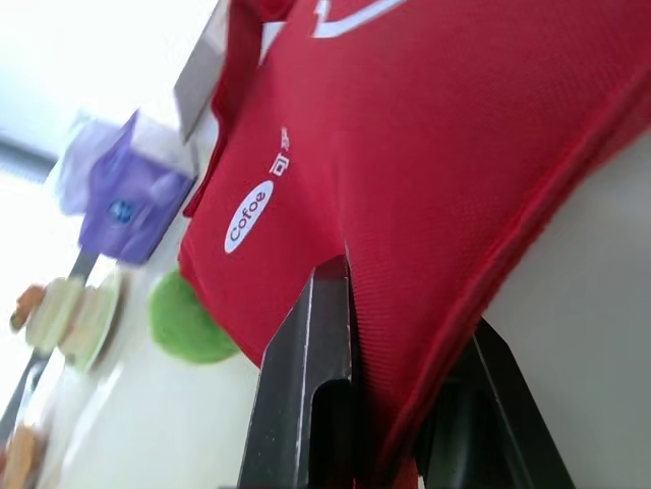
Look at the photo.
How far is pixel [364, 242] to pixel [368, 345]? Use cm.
1.9 centimetres.
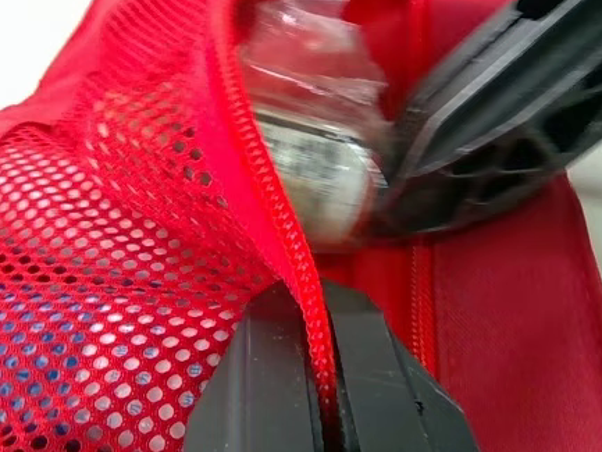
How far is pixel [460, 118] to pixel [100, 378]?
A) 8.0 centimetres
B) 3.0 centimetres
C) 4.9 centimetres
A
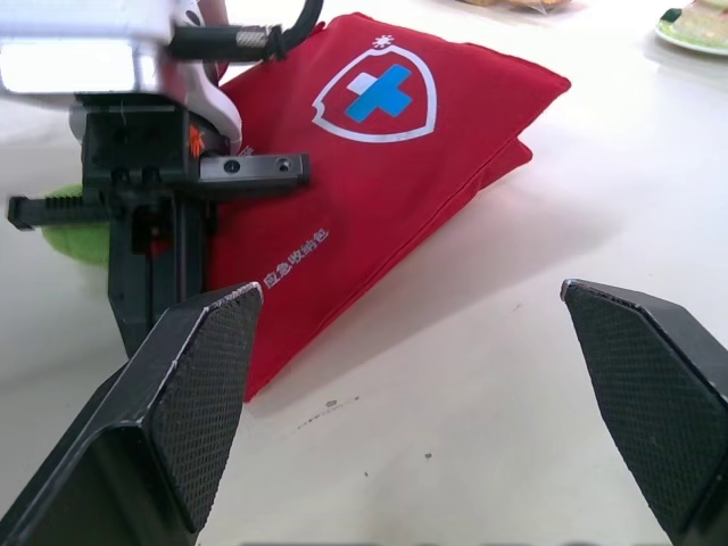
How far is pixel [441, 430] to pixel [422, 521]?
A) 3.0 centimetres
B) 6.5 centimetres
A
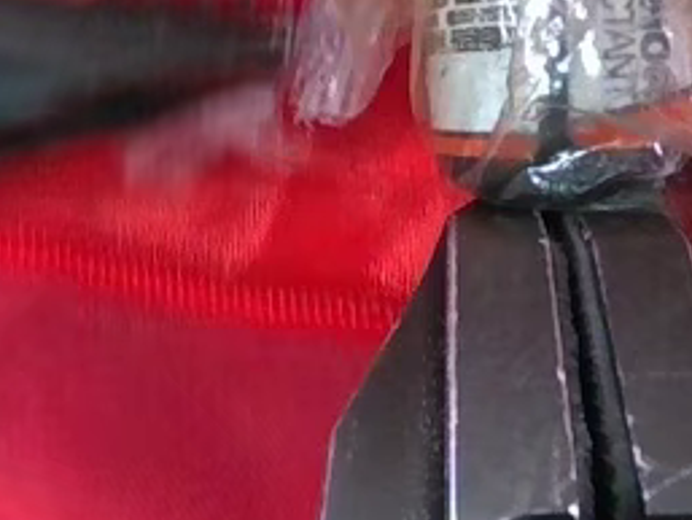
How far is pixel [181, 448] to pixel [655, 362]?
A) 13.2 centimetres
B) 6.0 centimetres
B
